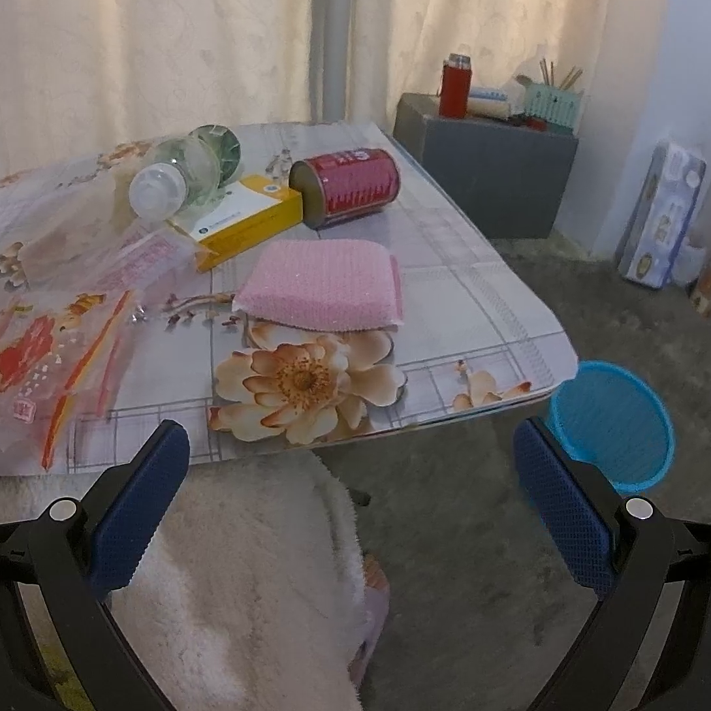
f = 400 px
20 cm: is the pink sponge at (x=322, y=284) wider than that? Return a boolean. False
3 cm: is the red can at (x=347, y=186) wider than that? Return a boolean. True
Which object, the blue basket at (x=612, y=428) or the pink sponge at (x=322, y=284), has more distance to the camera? The blue basket.
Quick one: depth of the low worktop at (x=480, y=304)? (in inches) 11.7 in.
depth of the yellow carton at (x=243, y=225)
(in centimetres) 31.8 cm.
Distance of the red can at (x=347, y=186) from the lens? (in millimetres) 333 mm.
